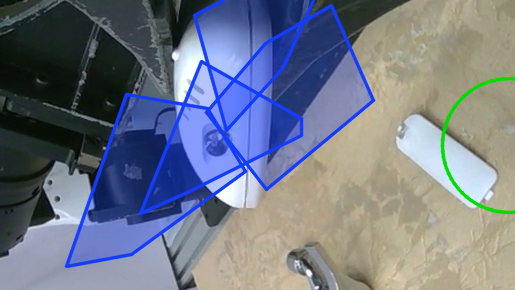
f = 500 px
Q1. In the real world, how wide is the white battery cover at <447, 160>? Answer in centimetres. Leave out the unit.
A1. 2.5

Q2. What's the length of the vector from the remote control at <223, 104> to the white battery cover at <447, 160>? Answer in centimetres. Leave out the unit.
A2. 22.8

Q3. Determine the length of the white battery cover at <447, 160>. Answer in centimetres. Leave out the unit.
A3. 6.2

